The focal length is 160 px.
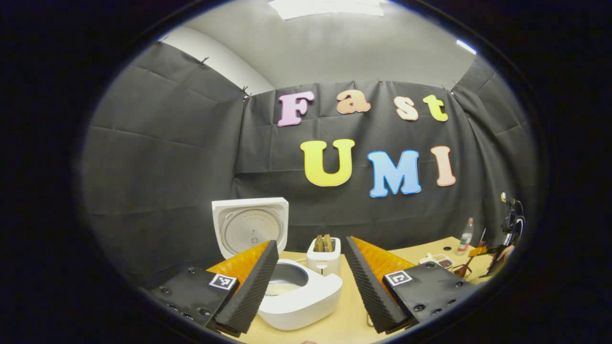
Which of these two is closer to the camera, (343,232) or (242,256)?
(242,256)

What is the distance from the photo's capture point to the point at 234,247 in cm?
43.0

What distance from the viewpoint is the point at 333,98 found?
1060 mm

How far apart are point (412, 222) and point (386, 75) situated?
2673 millimetres

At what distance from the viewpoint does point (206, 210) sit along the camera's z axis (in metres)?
0.824

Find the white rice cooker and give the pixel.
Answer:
(311, 298)

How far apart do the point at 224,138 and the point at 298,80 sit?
237.1 centimetres

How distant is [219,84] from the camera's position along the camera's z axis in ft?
3.032

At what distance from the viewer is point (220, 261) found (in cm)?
80.1

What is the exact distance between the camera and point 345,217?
0.895m

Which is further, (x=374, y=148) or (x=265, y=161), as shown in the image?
(x=265, y=161)

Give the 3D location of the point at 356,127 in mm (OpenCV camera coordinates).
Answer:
(337, -364, 969)

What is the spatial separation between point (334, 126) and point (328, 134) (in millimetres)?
82

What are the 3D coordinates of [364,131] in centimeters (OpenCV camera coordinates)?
(38.8, -33.3, 94.8)

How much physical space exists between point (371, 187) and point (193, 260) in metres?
1.258

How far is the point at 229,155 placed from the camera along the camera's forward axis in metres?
1.089

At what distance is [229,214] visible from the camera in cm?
41.2
